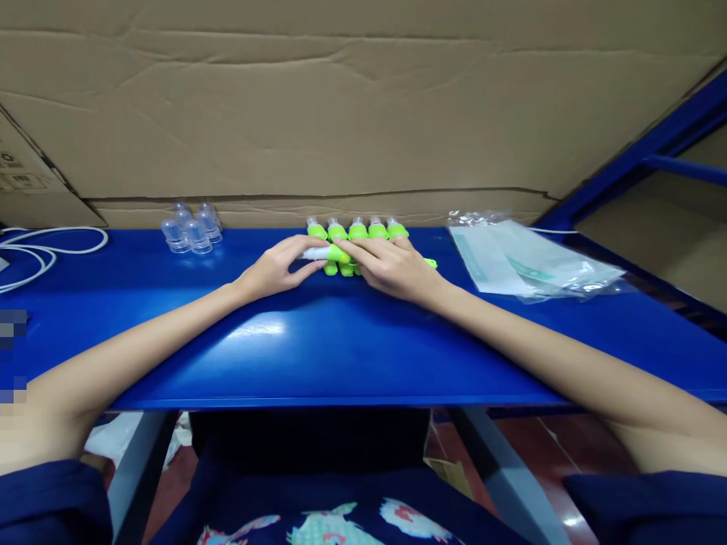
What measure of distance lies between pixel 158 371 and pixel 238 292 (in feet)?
0.46

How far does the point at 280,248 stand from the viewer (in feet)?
0.91

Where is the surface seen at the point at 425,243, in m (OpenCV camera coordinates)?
(0.126, -0.086, 0.605)

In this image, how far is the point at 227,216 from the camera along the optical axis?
416 millimetres

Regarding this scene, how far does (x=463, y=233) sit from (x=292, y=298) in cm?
37.6

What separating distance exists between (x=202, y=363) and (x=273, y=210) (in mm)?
362

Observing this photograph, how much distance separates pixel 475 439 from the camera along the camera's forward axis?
1.419ft

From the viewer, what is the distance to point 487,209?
0.56m

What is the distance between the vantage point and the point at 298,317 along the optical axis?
311 mm

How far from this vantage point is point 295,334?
11.27 inches

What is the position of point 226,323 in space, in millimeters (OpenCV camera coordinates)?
(-171, 87, 271)

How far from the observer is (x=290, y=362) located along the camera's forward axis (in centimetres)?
25.9

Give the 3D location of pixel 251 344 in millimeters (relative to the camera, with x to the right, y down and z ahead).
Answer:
(-130, 114, 259)

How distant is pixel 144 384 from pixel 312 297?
0.24 metres

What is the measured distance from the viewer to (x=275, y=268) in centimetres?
27.1

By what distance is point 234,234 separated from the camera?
17.07 inches
